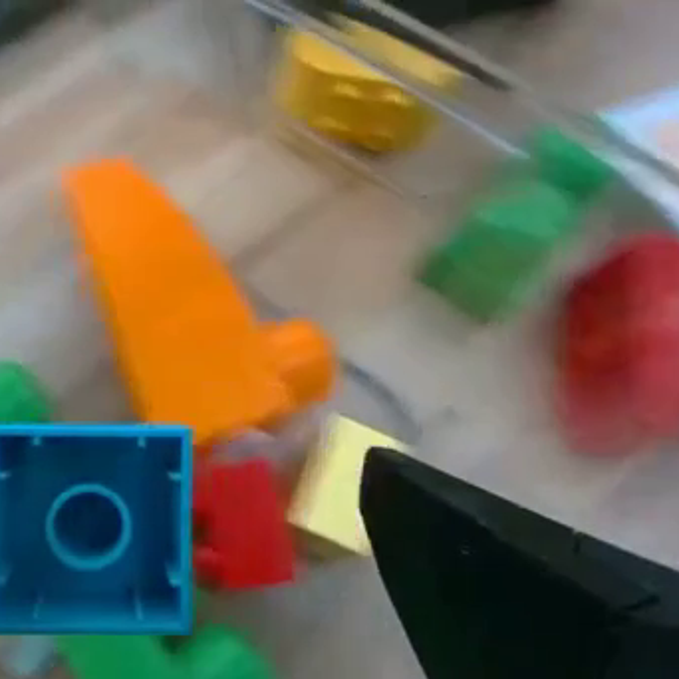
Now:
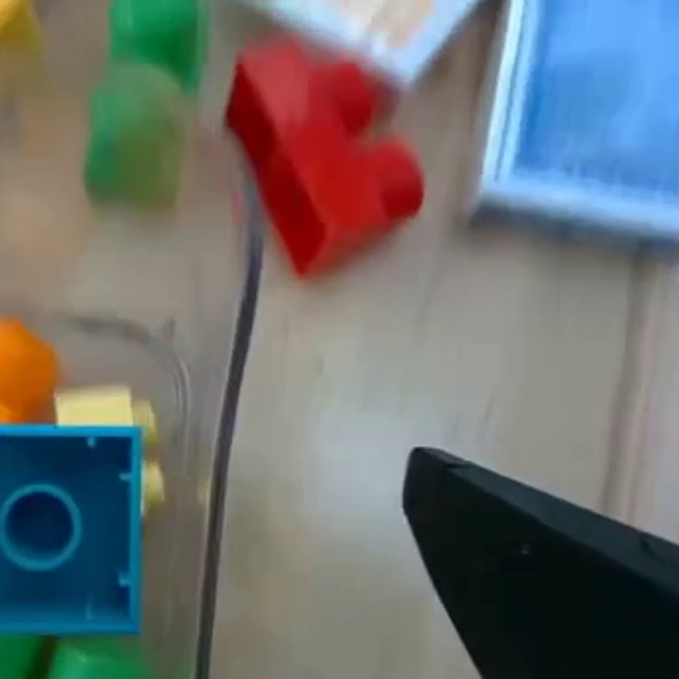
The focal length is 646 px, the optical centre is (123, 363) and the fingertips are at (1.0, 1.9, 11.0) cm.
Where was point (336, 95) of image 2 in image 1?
out of view
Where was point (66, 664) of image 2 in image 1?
[213, 643]
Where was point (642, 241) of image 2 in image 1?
out of view
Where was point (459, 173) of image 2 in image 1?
out of view
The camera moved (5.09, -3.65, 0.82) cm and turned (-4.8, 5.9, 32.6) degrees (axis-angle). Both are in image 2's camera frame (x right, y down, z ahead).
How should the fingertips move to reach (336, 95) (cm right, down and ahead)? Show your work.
In image 1: out of view, so can't triangulate
Depth ≈ 18.6 cm
Right of the camera = (x - centre x) · depth / focal length = (336 - 123) · 18.6 / 646 = 6.1 cm
Down from the camera = (y - centre y) · depth / focal length = (95 - 363) · 18.6 / 646 = -7.7 cm
Offset = (right, down, depth) - fingertips = (6.1, -7.7, 18.6) - (1.0, 1.9, 11.0) = (5.1, -9.6, 7.6) cm
Would closing now pinch that exact spot? no
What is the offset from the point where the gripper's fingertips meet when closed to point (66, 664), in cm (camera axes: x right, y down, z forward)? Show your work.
In image 1: (213, 643)
Lens distortion: small
With the camera's turn undone = (213, 643) rotated by (4.8, -5.9, -32.6) degrees = (263, 509)
Shift in x = 263 - 66 = 197 px
Pixels from centre = 263 - 123 = 140 px
Depth = (focal length · move right - pixels from centre · move ahead) / shift = (646 · 5.09 - 140 · 0.82) / 197 = (3288.14 - 114.8) / 197 = 3173.34 / 197 = 16.1 cm
Right of the camera = (x - centre x) · depth / focal length = (66 - 123) · 16.1 / 646 = -1.4 cm
Down from the camera = (y - centre y) · depth / focal length = (664 - 363) · 16.1 / 646 = 7.5 cm
Offset = (right, down, depth) - fingertips = (-1.4, 7.5, 16.1) - (1.0, 1.9, 11.0) = (-2.4, 5.6, 5.1) cm
Would closing now pinch that exact spot? no
